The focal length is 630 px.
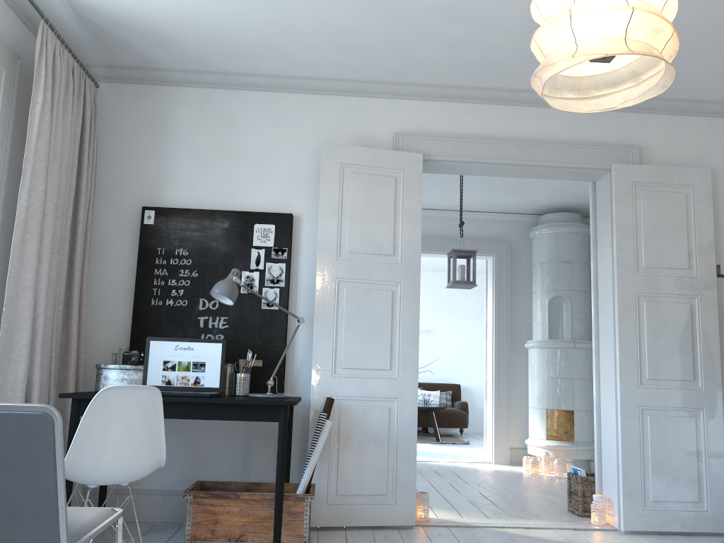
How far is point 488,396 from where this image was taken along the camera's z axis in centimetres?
714

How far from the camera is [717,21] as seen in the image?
3327mm

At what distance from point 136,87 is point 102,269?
123 cm

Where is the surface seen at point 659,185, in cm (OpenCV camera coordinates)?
(197, -65, 415)

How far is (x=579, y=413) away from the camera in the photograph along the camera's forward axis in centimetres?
638

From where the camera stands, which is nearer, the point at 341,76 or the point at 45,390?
the point at 45,390

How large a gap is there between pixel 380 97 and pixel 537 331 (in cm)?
358

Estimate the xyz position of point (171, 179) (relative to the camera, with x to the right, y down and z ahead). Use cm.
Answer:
(-123, -67, 406)

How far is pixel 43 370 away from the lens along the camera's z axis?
3281 millimetres

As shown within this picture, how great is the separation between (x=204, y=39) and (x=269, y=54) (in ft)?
1.27

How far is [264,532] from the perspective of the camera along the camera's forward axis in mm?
3198

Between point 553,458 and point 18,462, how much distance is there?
5.85m

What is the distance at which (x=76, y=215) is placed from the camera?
3682mm

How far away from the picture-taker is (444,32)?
3.52 m

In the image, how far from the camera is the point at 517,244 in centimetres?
727

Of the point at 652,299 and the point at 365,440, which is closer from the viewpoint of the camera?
the point at 365,440

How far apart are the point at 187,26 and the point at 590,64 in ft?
8.58

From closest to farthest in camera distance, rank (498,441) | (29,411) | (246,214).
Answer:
1. (29,411)
2. (246,214)
3. (498,441)

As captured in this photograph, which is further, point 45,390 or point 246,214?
point 246,214

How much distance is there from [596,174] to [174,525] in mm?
3509

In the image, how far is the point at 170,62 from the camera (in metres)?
3.98

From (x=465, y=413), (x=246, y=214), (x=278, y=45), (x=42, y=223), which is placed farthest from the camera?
(x=465, y=413)

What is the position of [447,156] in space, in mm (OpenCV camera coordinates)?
(564, -837, 4149)
